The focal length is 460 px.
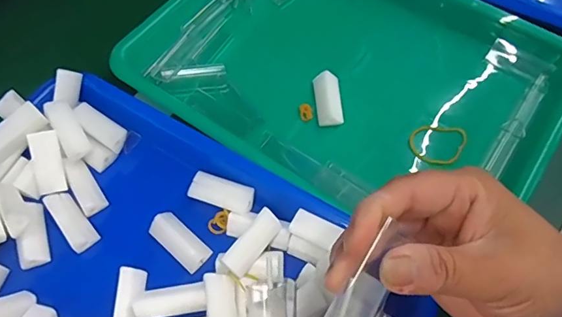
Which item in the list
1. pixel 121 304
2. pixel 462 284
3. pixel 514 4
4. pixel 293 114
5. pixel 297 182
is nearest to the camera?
pixel 462 284

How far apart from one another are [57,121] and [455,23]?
0.352m

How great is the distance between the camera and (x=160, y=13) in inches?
16.14

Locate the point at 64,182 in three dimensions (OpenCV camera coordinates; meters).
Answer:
(-0.160, 0.017, 0.336)

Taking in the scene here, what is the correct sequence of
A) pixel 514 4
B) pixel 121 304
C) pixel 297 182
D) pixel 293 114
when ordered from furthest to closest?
pixel 514 4 > pixel 293 114 > pixel 297 182 > pixel 121 304

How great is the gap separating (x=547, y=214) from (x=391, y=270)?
0.292 meters

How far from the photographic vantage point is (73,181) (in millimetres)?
336

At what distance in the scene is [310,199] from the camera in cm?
32.1

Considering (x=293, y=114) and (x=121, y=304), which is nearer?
(x=121, y=304)

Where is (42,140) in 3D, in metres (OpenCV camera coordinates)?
(-0.174, -0.013, 0.331)

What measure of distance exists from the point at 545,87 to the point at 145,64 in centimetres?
34.1

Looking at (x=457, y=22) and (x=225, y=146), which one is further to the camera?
(x=457, y=22)

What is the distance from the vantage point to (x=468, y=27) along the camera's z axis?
1.387 ft

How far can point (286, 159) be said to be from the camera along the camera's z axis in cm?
36.1

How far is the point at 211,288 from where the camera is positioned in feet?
0.931

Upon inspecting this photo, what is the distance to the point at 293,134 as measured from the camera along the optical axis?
0.372m

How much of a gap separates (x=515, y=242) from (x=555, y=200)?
0.242 m

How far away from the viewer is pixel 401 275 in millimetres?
184

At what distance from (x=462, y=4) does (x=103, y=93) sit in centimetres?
32.1

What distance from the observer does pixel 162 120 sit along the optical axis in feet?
1.154

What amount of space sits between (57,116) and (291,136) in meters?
0.178

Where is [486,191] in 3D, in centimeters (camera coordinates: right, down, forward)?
(9.3, 1.5, 21.0)

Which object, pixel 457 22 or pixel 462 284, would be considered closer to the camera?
pixel 462 284
